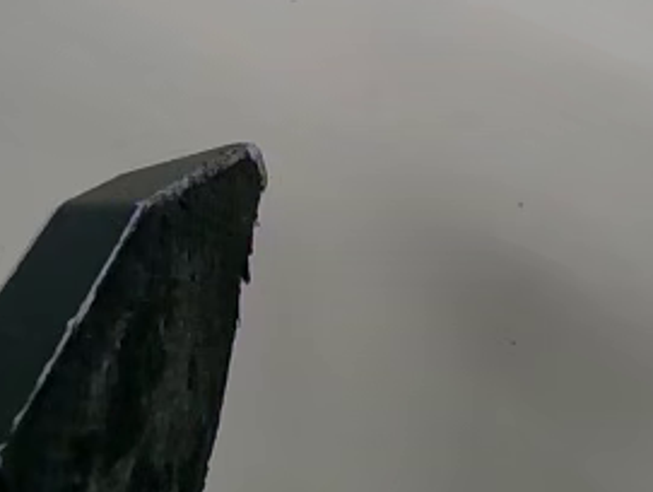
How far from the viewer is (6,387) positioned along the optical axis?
64mm

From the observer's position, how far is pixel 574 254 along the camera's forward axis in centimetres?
14.0

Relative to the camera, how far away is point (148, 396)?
0.077 meters

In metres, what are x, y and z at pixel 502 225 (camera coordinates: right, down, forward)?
(0.027, -0.003, 0.145)

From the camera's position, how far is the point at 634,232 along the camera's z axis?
0.462 feet

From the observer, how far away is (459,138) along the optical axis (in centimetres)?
15.9

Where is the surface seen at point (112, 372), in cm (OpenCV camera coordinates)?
(-1.5, 0.8, 7.1)

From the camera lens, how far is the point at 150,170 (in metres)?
0.091

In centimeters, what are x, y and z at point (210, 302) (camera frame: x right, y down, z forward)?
(-1.0, 0.5, 9.0)

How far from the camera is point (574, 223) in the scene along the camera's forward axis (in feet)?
0.472

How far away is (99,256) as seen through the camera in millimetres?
71

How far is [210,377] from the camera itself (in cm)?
9.1
